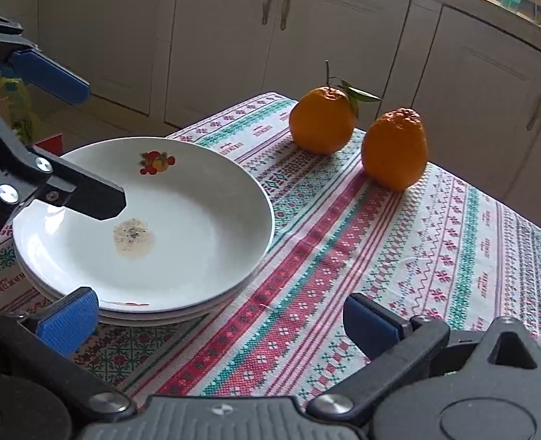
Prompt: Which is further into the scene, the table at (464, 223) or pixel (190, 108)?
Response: Pixel (190, 108).

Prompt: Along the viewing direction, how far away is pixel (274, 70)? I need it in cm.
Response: 111.2cm.

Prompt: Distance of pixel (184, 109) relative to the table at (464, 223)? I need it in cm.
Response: 113.9cm.

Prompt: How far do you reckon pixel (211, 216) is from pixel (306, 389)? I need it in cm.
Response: 15.1cm.

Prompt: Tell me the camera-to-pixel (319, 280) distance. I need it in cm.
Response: 29.8cm.

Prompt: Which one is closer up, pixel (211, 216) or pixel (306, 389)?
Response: Pixel (306, 389).

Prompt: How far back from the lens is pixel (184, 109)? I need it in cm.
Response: 133.2cm.

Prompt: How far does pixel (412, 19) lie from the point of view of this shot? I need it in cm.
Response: 86.2cm.

